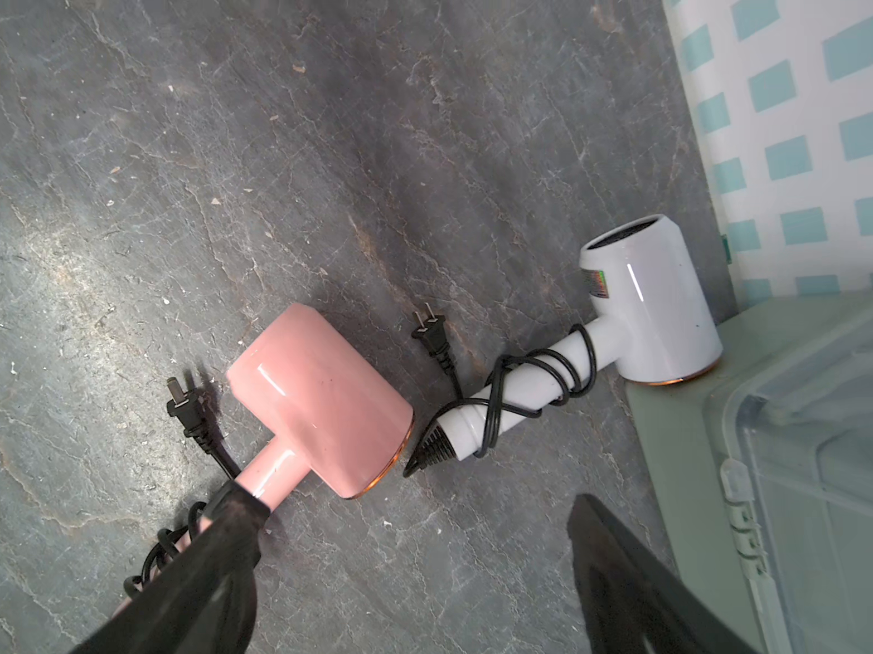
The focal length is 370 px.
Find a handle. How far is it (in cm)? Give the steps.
Position in the image: (279, 467)
Endpoints: (256, 455), (293, 488)
Span in pixels = sqrt((293 - 256)^2 + (488 - 455)^2) = 50 px
Physical span: about 3.3 cm
Depth = focal length * physical span / span in pixels = 370 * 3.3 / 50 = 24.4 cm
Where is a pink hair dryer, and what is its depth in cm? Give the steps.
Position in the image: (309, 386)
Endpoints: (238, 358), (369, 488)
Span in pixels = sqrt((369 - 238)^2 + (488 - 358)^2) = 185 px
Physical span: about 10.9 cm
Depth = focal length * physical span / span in pixels = 370 * 10.9 / 185 = 21.8 cm
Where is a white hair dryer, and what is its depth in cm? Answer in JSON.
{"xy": [651, 330], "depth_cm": 28.4}
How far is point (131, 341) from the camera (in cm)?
26.7
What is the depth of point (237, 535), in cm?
9.0
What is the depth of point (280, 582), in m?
0.300
